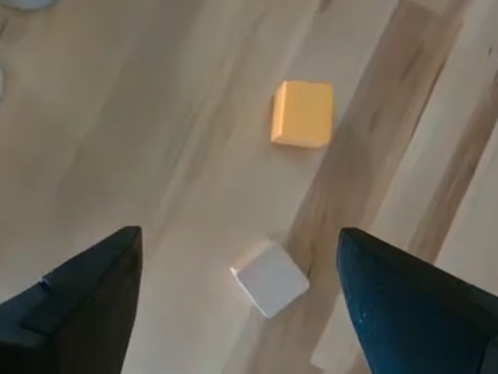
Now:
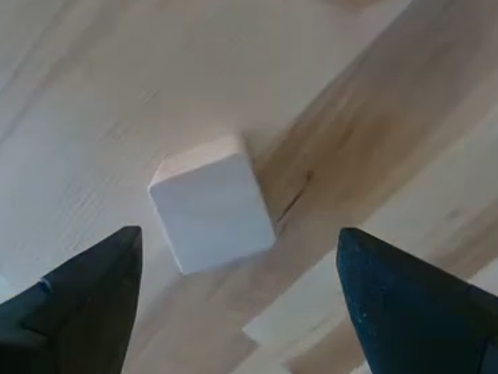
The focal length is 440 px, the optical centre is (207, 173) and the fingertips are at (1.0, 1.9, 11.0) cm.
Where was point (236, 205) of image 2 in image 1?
[281, 270]
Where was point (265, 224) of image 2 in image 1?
[301, 275]
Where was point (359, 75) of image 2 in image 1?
[317, 189]
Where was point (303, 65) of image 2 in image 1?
[288, 192]
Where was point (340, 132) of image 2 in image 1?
[319, 219]
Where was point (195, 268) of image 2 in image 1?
[273, 313]
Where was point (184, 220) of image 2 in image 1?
[258, 286]
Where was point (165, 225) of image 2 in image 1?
[249, 292]
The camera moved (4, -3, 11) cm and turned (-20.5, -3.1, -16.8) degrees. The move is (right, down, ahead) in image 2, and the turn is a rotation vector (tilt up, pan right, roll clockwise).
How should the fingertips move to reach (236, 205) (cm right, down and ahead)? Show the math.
Same point in image 1: (281, 270)
Lens distortion: small
With the camera's turn undone = (281, 270) rotated by (20.5, 3.1, 16.8) degrees = (296, 134)
Parallax in y = 134 - 205 = -71 px
Pixels from centre = 134 - 173 = -39 px
Depth = (focal length * move down - pixels from centre * move ahead) / parallax = (440 * (-3) - (-39) * 11) / (-71) = (-1320 - (-429)) / (-71) = -891 / (-71) = 12.5 cm
Right of the camera = (x - centre x) * depth / focal length = (236 - 207) * 12.5 / 440 = 0.8 cm
Down from the camera = (y - centre y) * depth / focal length = (205 - 173) * 12.5 / 440 = 0.9 cm
Offset = (right, down, depth) - fingertips = (0.8, 0.9, 12.5) - (1.0, 1.9, 11.0) = (-0.2, -1.0, 1.5) cm
Between the fingers? no
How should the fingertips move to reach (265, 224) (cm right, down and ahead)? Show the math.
Same point in image 1: (301, 275)
Lens distortion: small
With the camera's turn undone = (301, 275) rotated by (20.5, 3.1, 16.8) degrees = (313, 144)
Parallax in y = 144 - 224 = -80 px
Pixels from centre = 144 - 173 = -29 px
Depth = (focal length * move down - pixels from centre * move ahead) / parallax = (440 * (-3) - (-29) * 11) / (-80) = (-1320 - (-319)) / (-80) = -1001 / (-80) = 12.5 cm
Right of the camera = (x - centre x) * depth / focal length = (265 - 207) * 12.5 / 440 = 1.6 cm
Down from the camera = (y - centre y) * depth / focal length = (224 - 173) * 12.5 / 440 = 1.4 cm
Offset = (right, down, depth) - fingertips = (1.6, 1.4, 12.5) - (1.0, 1.9, 11.0) = (0.6, -0.5, 1.5) cm
Between the fingers? no
